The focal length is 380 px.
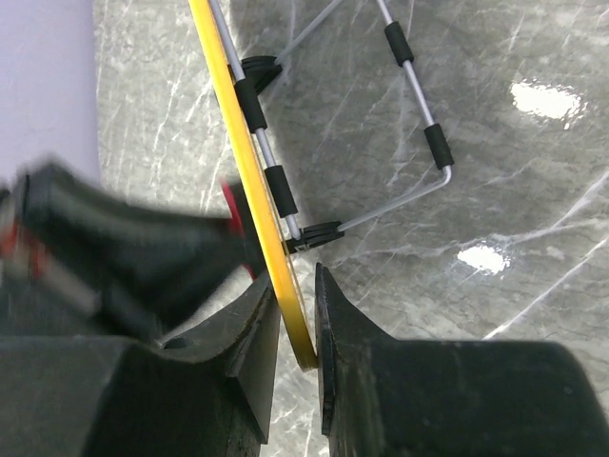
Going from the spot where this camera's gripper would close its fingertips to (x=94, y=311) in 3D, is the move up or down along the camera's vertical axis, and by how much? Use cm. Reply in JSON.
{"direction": "down", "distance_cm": 2.0}

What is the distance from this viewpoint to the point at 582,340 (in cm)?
19.7

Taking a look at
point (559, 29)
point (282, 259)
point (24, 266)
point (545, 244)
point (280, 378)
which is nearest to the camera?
point (282, 259)

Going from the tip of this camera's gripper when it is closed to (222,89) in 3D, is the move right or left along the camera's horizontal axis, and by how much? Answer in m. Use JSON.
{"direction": "left", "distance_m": 0.024}

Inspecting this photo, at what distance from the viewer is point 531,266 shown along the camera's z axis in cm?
20.8

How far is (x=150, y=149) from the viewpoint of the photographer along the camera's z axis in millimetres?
518

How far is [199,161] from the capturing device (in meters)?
0.434

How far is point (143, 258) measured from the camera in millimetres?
184

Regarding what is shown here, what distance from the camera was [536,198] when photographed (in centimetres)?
20.1

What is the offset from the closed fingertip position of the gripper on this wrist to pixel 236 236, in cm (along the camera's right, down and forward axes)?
(-3.8, -1.3, 6.5)

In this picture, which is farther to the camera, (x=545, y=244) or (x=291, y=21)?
(x=291, y=21)

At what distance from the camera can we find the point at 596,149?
18.0cm

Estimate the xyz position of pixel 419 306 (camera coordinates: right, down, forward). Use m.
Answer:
(0.075, 0.056, 0.263)

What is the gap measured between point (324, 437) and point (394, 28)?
240 mm

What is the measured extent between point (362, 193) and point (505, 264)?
0.109m

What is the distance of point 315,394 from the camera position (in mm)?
361

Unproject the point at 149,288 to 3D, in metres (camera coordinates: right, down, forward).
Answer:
(-0.084, 0.032, 0.192)

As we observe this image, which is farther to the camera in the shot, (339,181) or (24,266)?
(339,181)

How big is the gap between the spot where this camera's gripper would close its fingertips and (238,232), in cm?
7.7

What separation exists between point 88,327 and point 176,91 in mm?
348

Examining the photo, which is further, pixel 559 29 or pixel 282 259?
pixel 559 29

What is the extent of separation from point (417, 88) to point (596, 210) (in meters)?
0.121

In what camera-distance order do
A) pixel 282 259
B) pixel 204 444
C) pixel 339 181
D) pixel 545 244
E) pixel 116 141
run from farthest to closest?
1. pixel 116 141
2. pixel 339 181
3. pixel 545 244
4. pixel 282 259
5. pixel 204 444

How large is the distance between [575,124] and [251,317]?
18.7 cm

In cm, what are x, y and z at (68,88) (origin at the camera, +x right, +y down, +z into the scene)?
(-41.0, -23.3, 62.3)

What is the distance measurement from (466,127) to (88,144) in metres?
0.686

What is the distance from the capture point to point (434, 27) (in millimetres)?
223
